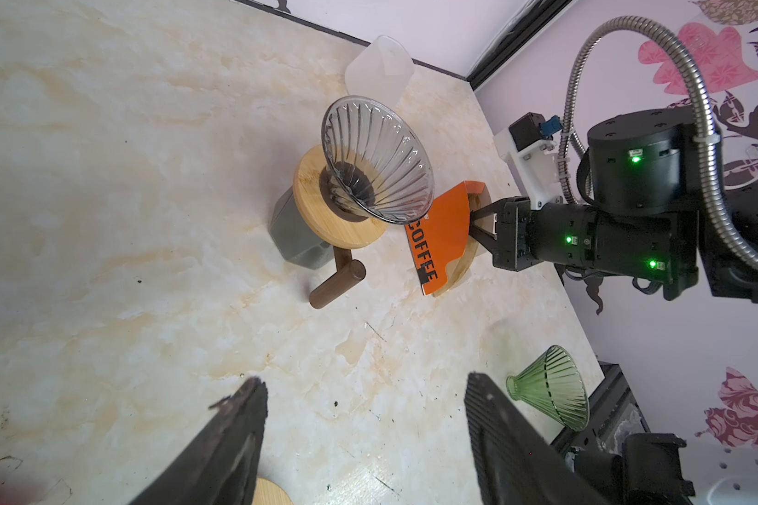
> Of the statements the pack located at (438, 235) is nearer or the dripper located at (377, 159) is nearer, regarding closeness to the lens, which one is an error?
the pack is nearer
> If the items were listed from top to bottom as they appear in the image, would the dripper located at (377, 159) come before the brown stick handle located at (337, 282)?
yes
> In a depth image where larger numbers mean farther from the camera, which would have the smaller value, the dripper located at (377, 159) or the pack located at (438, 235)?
the dripper
